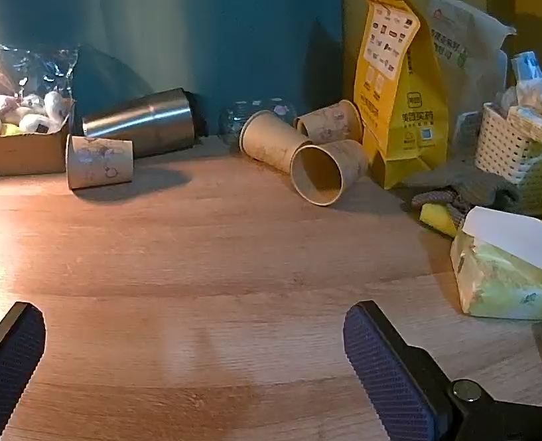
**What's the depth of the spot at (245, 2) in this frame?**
Around 21.1 inches.

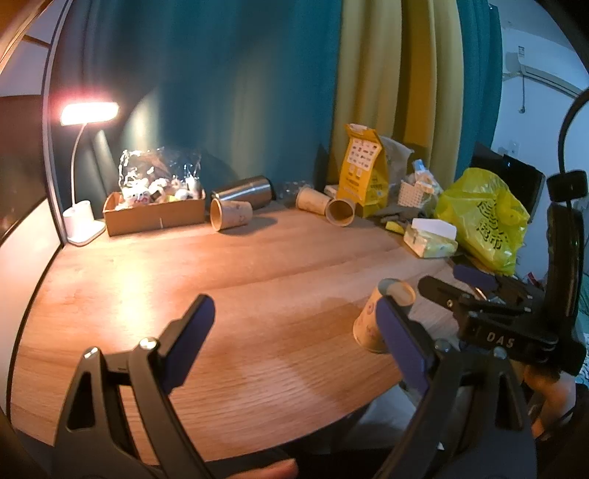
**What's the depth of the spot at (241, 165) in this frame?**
Around 24.5 inches.

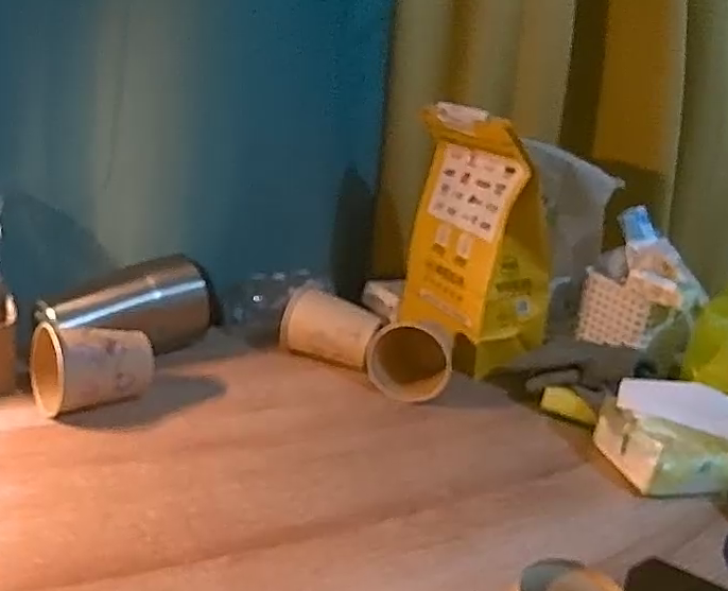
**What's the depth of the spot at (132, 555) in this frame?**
Around 12.8 inches.

